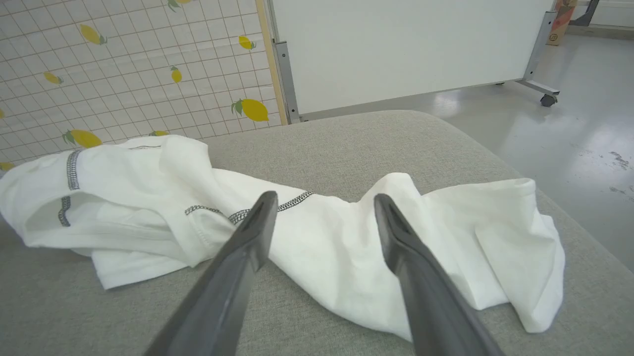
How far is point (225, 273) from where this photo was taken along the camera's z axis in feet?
0.216

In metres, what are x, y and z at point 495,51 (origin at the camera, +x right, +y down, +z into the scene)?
(0.798, -0.562, 1.059)

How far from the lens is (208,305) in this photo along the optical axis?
57mm

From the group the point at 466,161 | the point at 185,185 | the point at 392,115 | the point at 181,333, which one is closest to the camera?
the point at 181,333

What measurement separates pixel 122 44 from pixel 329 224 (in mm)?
856

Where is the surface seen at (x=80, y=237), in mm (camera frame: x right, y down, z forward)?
(-203, 52, 201)

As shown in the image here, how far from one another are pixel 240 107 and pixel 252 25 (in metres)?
0.260

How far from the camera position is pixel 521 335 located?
0.155 meters

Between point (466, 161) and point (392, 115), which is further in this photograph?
point (392, 115)

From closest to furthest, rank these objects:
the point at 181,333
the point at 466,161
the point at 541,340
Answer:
the point at 181,333 → the point at 541,340 → the point at 466,161

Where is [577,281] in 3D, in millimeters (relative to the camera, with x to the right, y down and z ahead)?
(203, 82, 178)

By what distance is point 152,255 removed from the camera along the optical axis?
0.196 metres

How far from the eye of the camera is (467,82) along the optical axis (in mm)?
1133

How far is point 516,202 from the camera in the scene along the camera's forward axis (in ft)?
0.567

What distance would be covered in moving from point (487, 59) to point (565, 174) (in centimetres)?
61.2

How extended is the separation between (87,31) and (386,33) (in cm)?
97.3

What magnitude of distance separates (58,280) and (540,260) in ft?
1.240

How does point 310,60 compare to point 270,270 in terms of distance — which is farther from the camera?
point 310,60

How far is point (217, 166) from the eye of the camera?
30.7 centimetres

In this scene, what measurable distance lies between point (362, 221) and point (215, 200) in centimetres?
12.5

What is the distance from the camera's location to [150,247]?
196 mm

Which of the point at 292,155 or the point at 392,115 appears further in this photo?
the point at 392,115

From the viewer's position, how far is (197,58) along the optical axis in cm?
73.2
